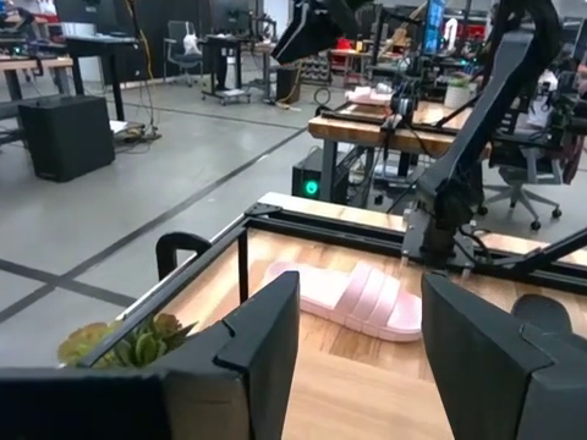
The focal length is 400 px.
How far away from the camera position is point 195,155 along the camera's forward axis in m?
4.143

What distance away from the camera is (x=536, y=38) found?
0.522 meters

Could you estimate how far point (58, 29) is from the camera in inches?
153.60

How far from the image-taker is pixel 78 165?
3457 mm

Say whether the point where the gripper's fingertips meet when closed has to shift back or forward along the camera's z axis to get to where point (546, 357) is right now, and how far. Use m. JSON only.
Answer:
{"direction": "back", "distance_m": 0.049}

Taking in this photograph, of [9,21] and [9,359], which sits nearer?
[9,359]

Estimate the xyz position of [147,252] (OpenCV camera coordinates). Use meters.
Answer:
(-0.873, 0.196, 2.471)

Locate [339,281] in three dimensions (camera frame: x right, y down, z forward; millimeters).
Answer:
(72, 96, 612)

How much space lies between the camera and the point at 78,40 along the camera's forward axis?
3782mm

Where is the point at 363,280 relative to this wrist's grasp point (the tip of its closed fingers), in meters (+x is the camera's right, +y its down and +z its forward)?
(0.079, 0.065, 0.444)

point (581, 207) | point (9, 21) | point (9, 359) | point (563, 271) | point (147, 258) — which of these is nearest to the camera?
point (563, 271)

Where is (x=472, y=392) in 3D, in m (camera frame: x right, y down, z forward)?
(0.035, 0.033, 0.073)

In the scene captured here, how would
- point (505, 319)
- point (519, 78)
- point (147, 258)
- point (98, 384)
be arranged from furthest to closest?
point (147, 258) > point (519, 78) > point (505, 319) > point (98, 384)

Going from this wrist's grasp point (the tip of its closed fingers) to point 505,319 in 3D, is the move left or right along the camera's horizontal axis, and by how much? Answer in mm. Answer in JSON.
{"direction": "right", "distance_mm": 21}

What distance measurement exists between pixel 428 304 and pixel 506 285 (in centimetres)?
65.8

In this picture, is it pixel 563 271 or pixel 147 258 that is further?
pixel 147 258

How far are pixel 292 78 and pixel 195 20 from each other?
1.444 meters

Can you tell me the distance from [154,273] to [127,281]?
14.2 cm

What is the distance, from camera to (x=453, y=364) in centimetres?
8.1

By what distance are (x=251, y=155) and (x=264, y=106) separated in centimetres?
220.1

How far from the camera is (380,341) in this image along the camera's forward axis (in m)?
0.523

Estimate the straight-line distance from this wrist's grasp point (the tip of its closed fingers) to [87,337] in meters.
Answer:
0.382

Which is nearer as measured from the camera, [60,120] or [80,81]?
[60,120]

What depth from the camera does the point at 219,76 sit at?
5.730 m

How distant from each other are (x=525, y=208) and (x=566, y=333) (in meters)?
2.852

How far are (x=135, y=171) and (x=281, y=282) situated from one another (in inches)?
152.89

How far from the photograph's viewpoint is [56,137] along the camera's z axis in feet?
10.556
